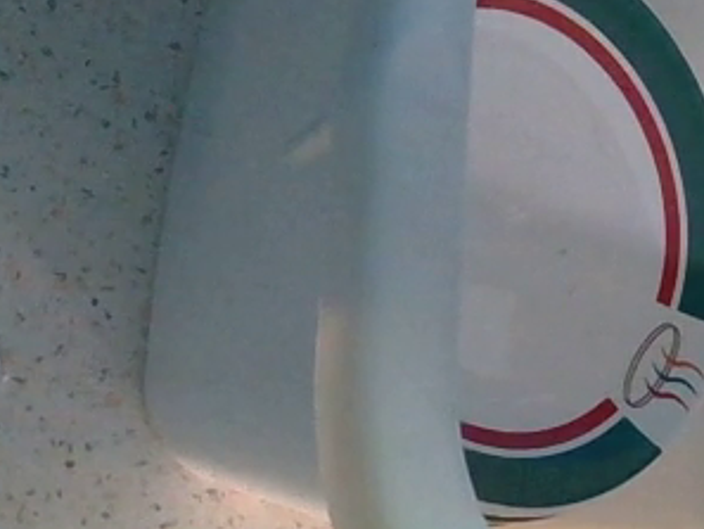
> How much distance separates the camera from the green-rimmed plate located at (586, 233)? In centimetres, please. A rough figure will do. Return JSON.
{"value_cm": 30}
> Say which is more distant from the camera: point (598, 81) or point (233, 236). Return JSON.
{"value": "point (598, 81)"}
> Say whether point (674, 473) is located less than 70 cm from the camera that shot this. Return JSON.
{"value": true}
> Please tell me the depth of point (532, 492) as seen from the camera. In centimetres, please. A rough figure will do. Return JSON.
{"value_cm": 27}
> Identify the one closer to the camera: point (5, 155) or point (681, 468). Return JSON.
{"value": "point (5, 155)"}
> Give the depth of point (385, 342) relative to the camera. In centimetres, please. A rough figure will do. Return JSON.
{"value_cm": 10}
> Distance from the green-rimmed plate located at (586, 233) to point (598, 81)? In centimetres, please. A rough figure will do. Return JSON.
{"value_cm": 5}
